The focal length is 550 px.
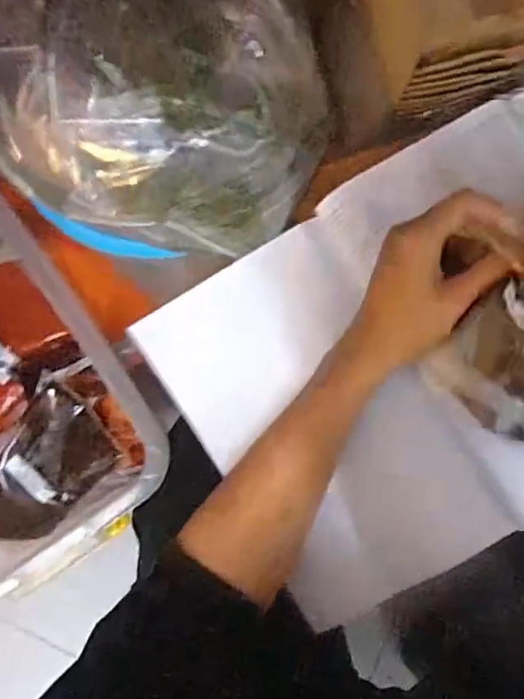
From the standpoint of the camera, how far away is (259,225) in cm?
45.3

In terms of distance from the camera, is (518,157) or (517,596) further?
(518,157)

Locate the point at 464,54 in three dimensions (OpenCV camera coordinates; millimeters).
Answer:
(155, -221, 425)

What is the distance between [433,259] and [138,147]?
0.684 feet

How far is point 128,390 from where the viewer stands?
0.516 meters

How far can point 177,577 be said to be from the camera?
38.4 cm

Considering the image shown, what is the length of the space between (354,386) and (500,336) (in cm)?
10.3

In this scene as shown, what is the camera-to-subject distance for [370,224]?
44.7cm

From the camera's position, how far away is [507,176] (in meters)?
0.440

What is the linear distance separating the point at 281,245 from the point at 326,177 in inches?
3.32

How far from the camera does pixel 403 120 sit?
486 millimetres

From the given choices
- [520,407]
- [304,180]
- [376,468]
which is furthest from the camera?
[304,180]

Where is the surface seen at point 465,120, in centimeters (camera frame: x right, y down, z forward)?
(16.4, -18.1, 44.4)

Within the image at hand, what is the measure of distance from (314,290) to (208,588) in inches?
9.77

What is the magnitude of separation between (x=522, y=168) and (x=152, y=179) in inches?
11.33

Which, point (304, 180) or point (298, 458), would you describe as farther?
point (304, 180)

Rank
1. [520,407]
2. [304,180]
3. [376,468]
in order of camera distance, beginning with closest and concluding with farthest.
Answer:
[520,407]
[376,468]
[304,180]

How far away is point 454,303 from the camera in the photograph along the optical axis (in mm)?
360

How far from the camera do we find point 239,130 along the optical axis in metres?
0.394

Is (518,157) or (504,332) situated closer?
(504,332)

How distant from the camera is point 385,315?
0.364 metres

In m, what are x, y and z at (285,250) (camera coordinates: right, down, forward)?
(0.022, -0.079, 0.461)

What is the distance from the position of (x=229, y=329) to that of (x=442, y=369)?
18.4cm
